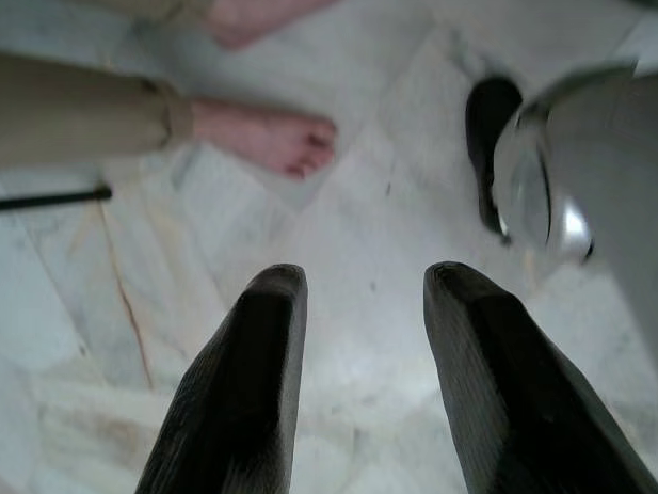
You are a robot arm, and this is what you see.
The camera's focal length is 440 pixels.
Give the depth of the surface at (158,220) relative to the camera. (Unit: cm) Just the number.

71.8

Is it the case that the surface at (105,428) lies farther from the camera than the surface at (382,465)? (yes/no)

yes

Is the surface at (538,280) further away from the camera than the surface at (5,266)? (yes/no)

no

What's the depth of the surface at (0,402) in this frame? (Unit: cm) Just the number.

93.9

